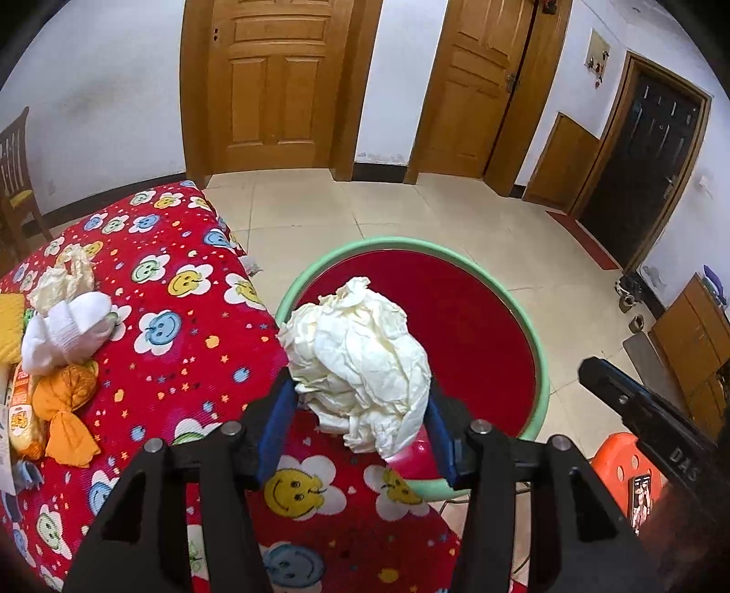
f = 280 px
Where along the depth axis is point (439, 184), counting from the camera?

71.6 in

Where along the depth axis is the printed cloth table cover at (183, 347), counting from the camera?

5.7 in

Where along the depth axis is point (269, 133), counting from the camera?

55.3 in

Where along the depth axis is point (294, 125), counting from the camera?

55.5 in

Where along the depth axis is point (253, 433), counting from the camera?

2.9 in

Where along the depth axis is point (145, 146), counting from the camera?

39.9 in

